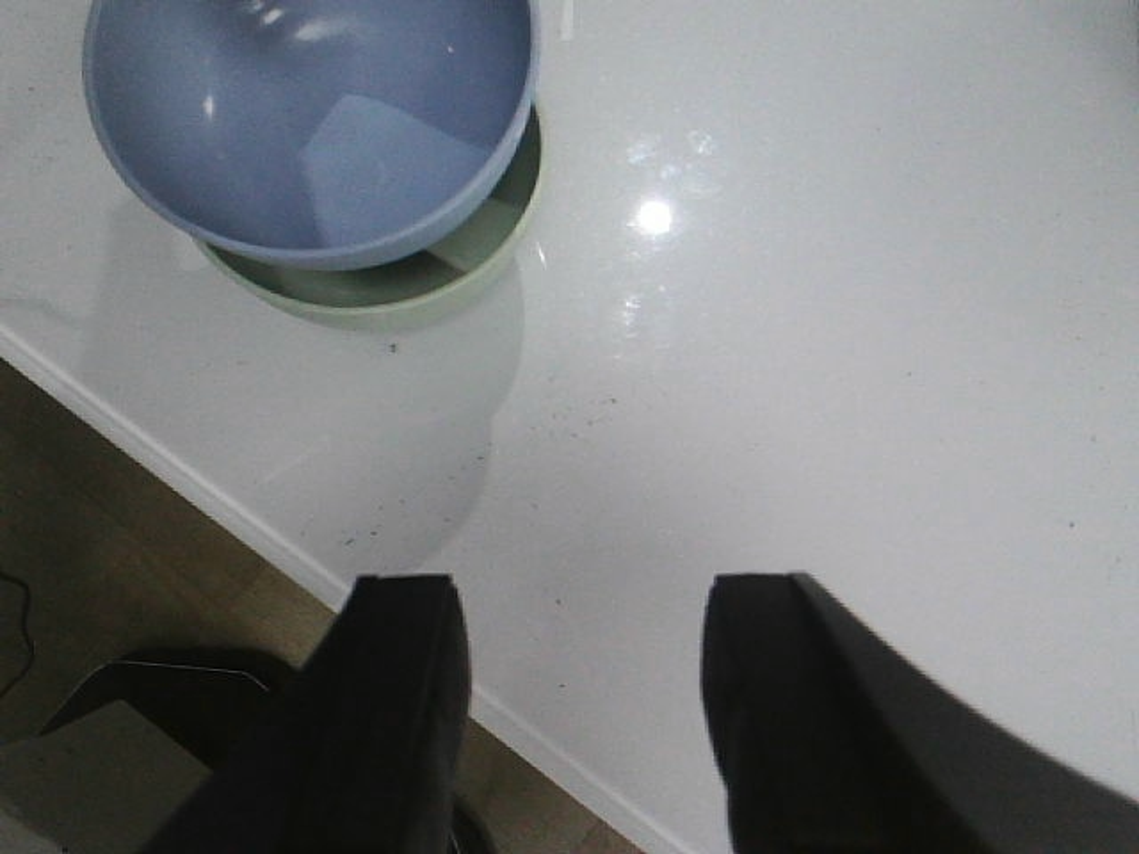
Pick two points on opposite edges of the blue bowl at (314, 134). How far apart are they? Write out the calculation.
Real size ≈ 13.0 cm
Edge pixels: (98, 135), (520, 135)
Size in the image = 520 - 98 = 422 px
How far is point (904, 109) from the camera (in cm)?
40.8
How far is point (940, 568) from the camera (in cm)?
33.4
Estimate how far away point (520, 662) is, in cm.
31.7
